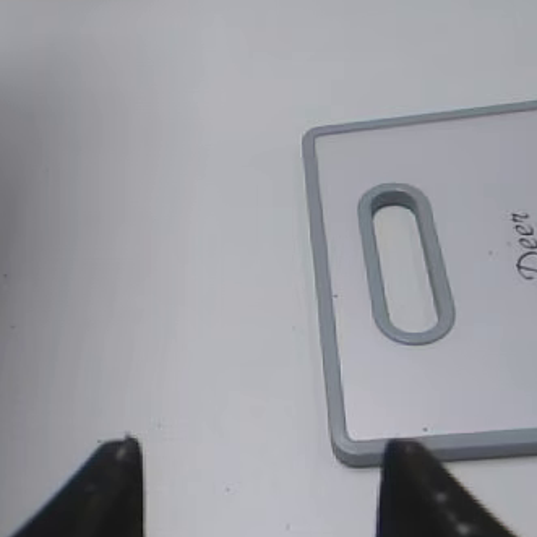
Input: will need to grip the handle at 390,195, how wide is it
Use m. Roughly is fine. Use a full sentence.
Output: To fit around the handle at 390,195, the fingers should spread 0.04 m.
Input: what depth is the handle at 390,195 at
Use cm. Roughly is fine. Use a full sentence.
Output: The handle at 390,195 sits 45 cm from the camera.
